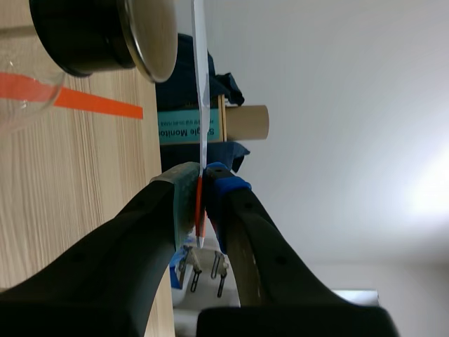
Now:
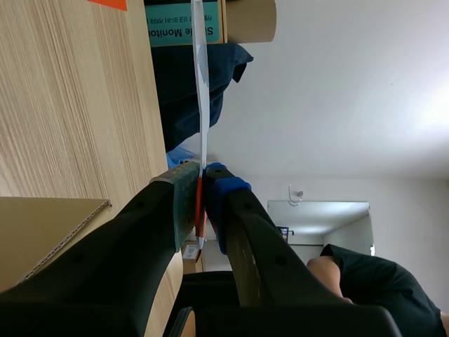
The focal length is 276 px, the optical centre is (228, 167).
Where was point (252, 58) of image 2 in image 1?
[248, 152]
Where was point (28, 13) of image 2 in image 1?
[69, 130]
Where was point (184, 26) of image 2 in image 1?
[190, 127]
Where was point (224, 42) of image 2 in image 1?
[224, 141]
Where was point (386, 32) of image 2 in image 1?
[367, 127]
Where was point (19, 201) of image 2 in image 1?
hidden
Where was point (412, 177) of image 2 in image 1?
[419, 262]
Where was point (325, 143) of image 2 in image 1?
[324, 227]
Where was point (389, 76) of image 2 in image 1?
[377, 163]
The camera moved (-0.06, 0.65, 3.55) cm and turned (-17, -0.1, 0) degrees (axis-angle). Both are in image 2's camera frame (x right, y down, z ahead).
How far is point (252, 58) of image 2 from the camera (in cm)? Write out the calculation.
Match in image 1: (248, 152)
Lens distortion: small
With the camera's turn undone = (248, 152) rotated by (17, 0.1, 0) degrees = (250, 66)
Parallax in y = 66 − 58 = 8 px, too small to triangulate
Depth ≈ 63.5 cm
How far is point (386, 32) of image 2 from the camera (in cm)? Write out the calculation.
Match in image 1: (367, 127)
Lens distortion: small
With the camera's turn undone = (367, 127) rotated by (17, 0.1, 0) degrees = (381, 37)
Parallax in x = 381 − 386 = -5 px, too small to triangulate
Depth ≈ 100.5 cm
